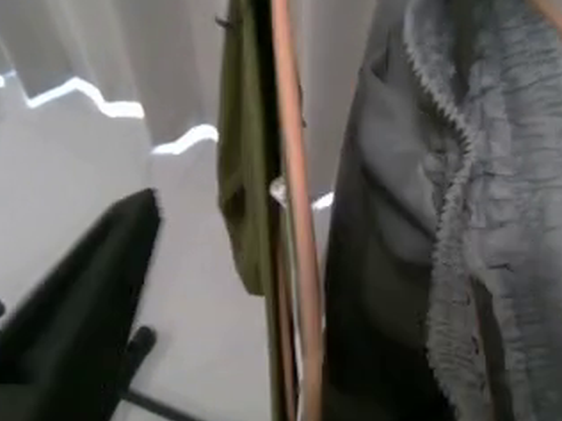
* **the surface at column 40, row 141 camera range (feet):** 5
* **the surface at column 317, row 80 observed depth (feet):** 4
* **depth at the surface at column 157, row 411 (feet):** 4
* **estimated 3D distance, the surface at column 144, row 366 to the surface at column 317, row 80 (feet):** 2
